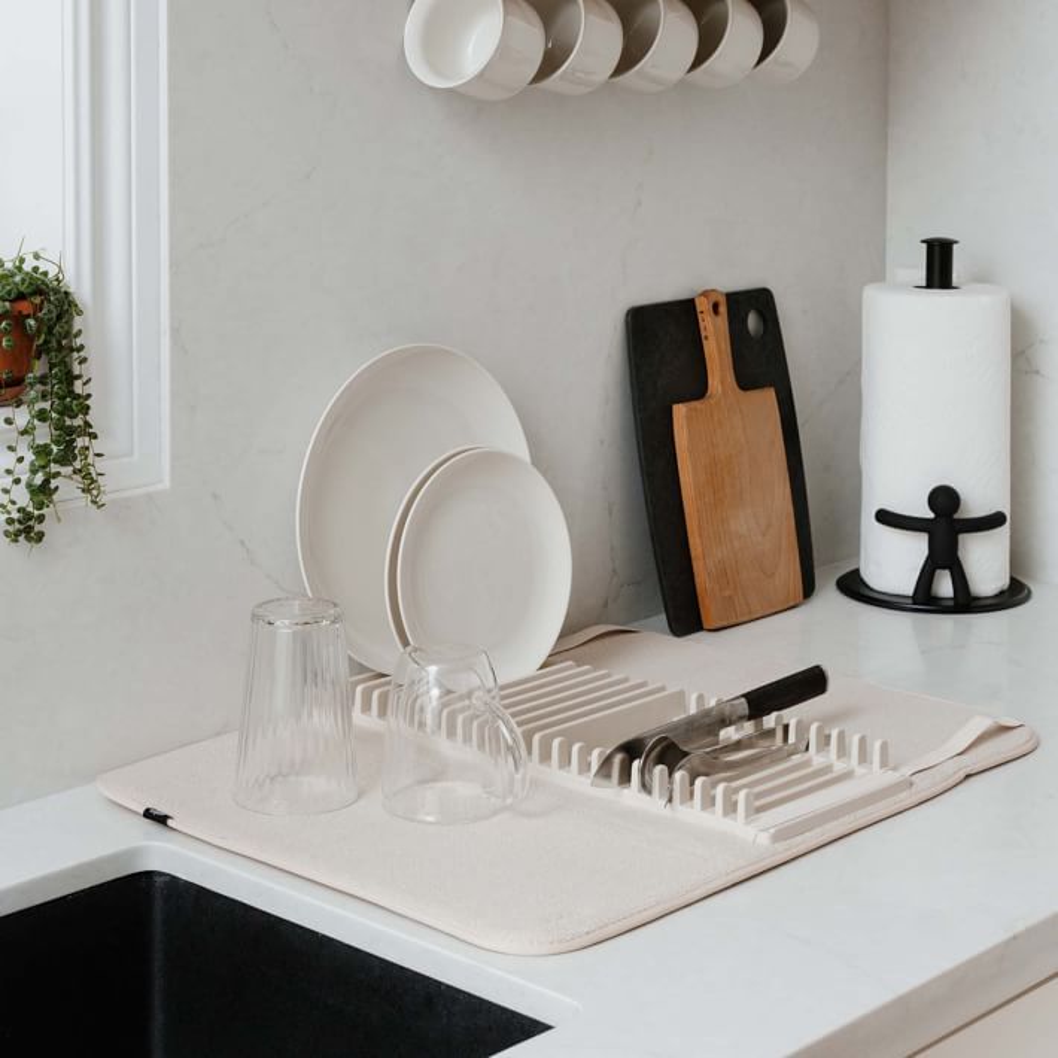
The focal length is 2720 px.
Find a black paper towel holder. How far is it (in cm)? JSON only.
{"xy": [939, 510], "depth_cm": 246.9}
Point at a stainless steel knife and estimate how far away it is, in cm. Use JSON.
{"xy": [705, 727], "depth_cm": 200.7}
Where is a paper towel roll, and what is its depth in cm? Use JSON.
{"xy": [935, 426], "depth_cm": 248.4}
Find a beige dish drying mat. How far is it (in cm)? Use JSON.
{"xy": [561, 823], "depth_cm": 192.3}
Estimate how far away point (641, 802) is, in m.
1.952
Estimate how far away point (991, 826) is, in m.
1.940
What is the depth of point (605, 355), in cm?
238.6
